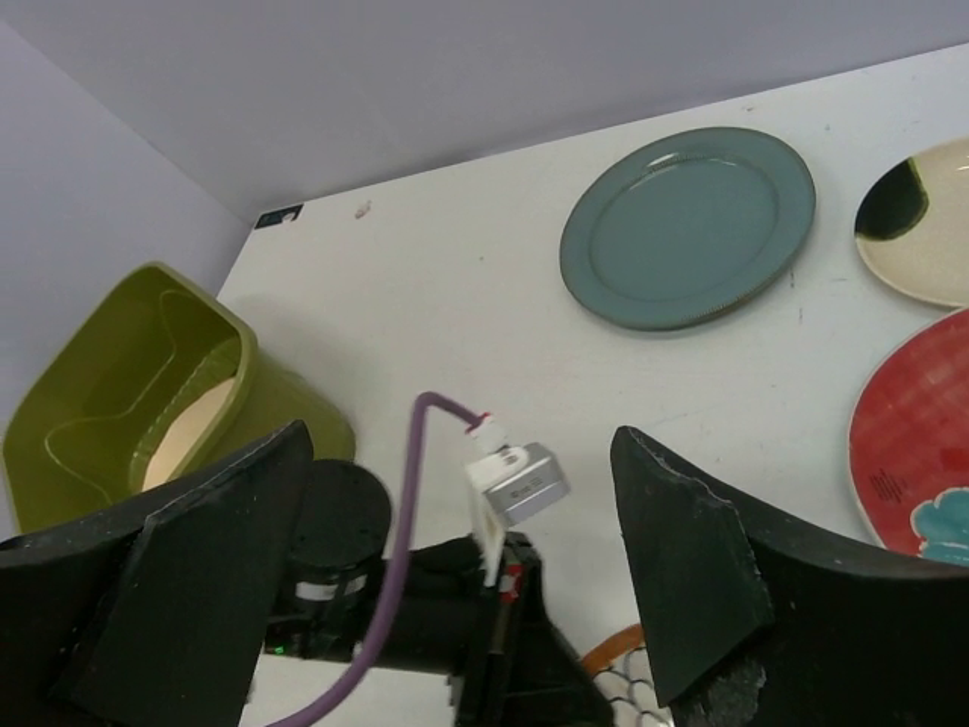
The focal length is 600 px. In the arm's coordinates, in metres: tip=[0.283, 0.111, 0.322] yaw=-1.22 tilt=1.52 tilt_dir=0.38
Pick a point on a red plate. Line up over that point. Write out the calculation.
Red plate: at (910, 423)
Going straight down, the gripper lands at: (719, 651)
Offset right in the image: about 0.142 m
Offset up in the image: about 0.113 m
Image right, in the arm's axes = (cos(yaw), sin(yaw)) = (cos(-1.22), sin(-1.22)) = (0.344, -0.939)
Image up, in the arm's axes = (-sin(yaw), cos(yaw)) = (0.939, 0.344)
Move = offset right * image right + offset up * image up = 0.142 * (0.344, -0.939) + 0.113 * (0.939, 0.344) = (0.155, -0.094) m
Target = tip + move = (0.283, 0.111) + (0.155, -0.094) = (0.438, 0.017) m
Length of the move = sqrt(0.155^2 + (-0.094)^2) = 0.181 m
Lined up before moving (within 0.02 m)? 0.181 >= 0.02, so no
